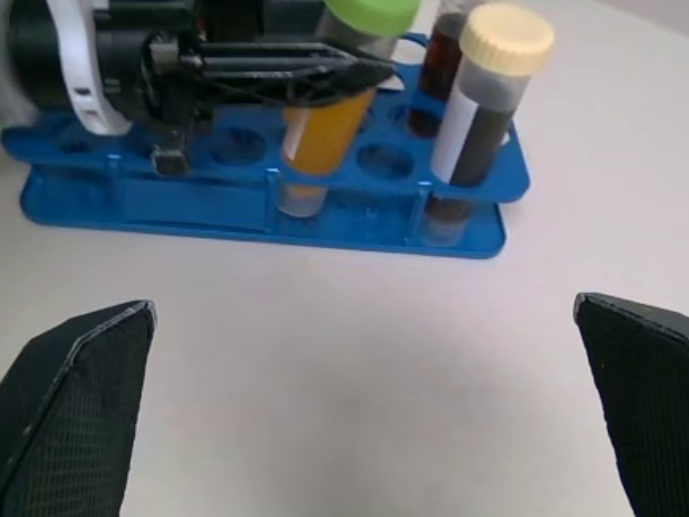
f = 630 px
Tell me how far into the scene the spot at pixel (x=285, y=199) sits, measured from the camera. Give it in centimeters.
29.4 centimeters

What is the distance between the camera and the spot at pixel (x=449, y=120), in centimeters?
27.2 centimeters

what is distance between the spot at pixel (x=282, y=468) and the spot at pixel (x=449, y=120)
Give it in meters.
0.159 meters

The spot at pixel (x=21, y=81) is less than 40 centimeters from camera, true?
Yep

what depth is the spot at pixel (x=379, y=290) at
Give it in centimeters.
30.3 centimeters

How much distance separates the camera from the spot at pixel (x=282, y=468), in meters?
0.241 meters

